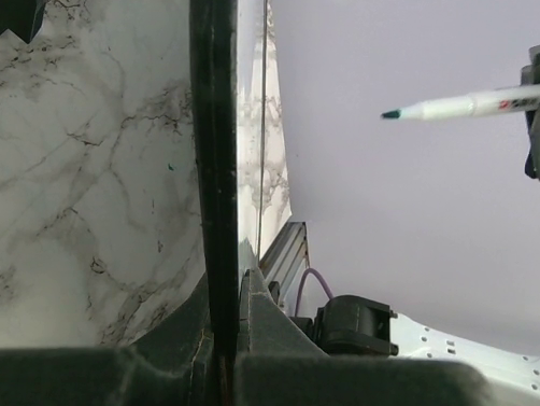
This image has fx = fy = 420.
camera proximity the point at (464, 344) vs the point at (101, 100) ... The point at (101, 100)
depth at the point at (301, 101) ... 70.0 centimetres
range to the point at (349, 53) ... 66.2 centimetres
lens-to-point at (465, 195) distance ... 68.3 centimetres
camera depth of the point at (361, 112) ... 68.4 centimetres
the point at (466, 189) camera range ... 68.0 centimetres
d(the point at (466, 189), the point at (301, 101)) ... 29.7 centimetres
